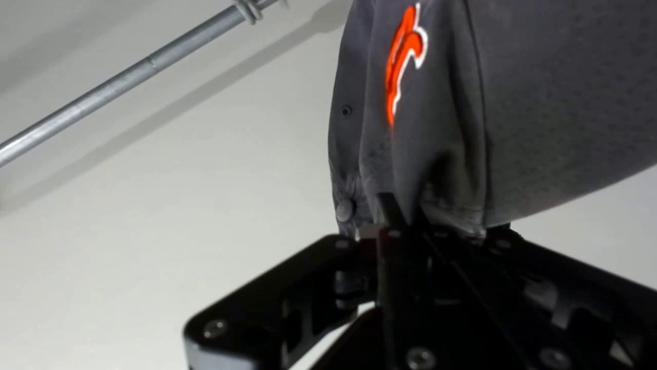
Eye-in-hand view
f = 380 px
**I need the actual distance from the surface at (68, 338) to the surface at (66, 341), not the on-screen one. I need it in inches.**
0.2 in

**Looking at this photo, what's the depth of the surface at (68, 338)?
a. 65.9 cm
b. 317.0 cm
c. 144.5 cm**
a. 65.9 cm

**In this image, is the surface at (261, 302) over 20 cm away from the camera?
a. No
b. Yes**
a. No

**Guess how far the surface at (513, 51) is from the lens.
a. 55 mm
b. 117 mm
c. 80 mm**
b. 117 mm

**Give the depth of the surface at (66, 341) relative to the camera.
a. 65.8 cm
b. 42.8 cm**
a. 65.8 cm

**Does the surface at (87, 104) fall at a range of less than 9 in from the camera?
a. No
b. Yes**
a. No

